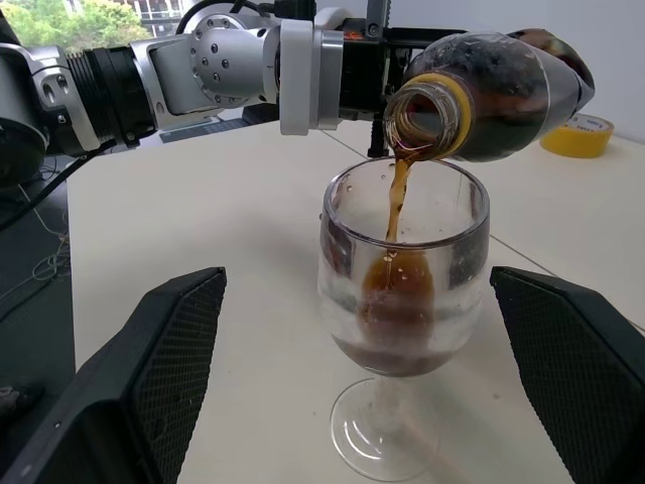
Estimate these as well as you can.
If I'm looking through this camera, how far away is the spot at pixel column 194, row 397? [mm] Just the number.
79
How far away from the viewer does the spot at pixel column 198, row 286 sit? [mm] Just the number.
82
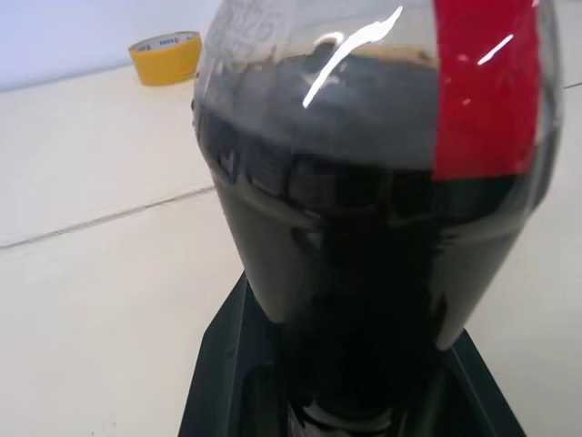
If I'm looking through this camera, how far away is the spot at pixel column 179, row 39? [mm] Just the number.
419
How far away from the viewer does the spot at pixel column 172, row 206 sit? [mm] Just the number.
212
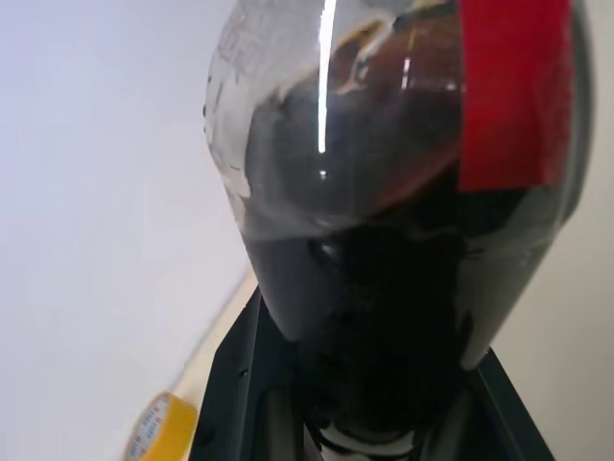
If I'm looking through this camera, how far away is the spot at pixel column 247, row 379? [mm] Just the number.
61
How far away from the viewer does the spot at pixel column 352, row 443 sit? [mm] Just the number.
67
